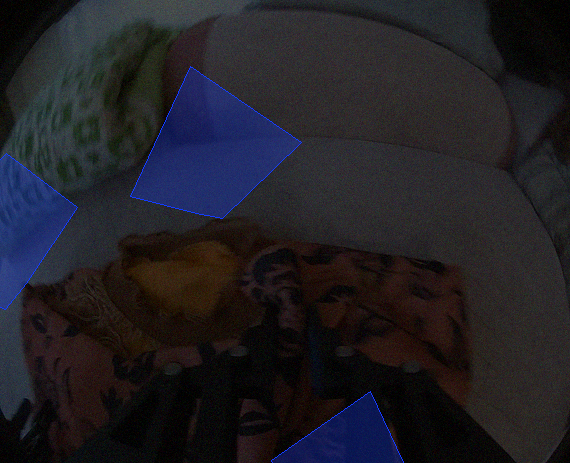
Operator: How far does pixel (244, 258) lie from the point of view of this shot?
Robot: 6.5 inches
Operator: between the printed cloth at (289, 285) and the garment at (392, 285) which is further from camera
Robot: the garment
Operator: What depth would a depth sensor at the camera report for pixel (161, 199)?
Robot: 9.3 inches
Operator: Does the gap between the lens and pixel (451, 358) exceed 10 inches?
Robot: no
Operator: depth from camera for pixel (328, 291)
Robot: 5.9 inches
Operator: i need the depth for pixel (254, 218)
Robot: 8.6 inches
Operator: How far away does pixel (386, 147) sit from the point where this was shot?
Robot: 11.2 inches
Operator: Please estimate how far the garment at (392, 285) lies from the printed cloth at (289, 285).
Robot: 3.9 inches
